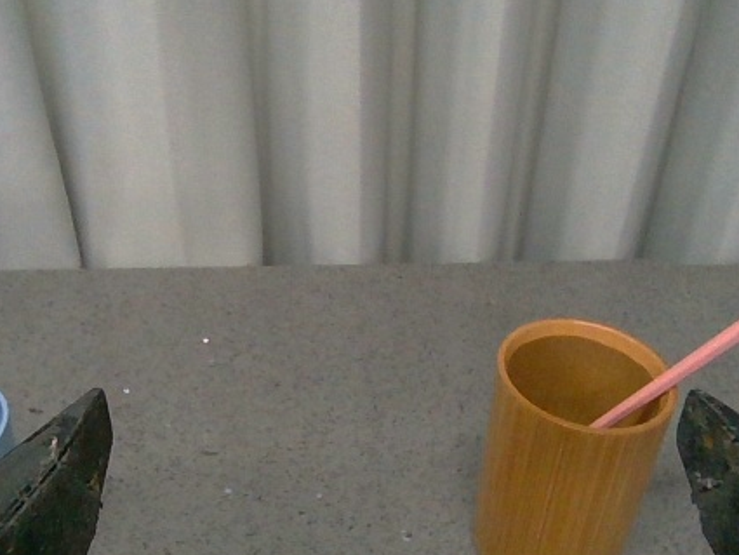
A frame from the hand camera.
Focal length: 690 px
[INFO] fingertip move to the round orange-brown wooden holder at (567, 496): Right by 4.2 inches, down by 7.6 inches and forward by 5.8 inches
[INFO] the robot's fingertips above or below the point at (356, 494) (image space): Above
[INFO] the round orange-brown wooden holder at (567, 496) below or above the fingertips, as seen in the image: Below
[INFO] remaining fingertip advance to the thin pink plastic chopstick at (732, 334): 6.5 inches
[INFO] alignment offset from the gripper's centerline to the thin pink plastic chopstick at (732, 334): Right by 6.7 inches and down by 4.4 inches
